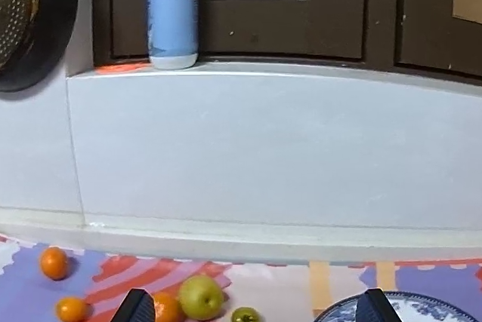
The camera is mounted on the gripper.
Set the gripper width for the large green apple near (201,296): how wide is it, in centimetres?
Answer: Probably around 5 centimetres.
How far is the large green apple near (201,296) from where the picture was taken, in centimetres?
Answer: About 36 centimetres.
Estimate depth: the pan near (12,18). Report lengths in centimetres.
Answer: It's roughly 32 centimetres from the lens.
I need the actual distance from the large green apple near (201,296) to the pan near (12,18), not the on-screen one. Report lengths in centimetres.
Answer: Straight line: 38 centimetres.
